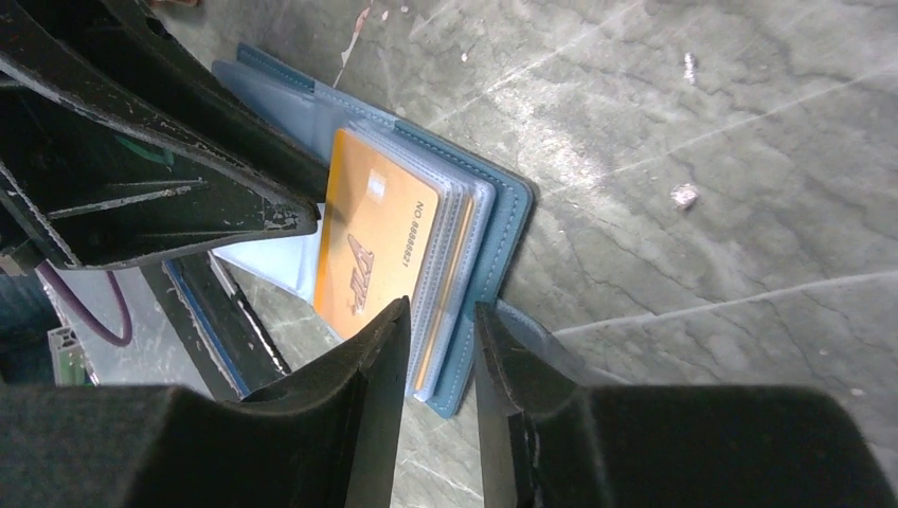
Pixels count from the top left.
Q: If someone blew on the blue card holder at pixel (263, 82) from the side facing the middle of the photo, which way would it drift in the image, left or right?
[a] right [b] left
A: b
Q: Mirror this picture across its horizontal midline: is the blue card holder at pixel (263, 82) now left or right of centre?
[a] left [b] right
A: a
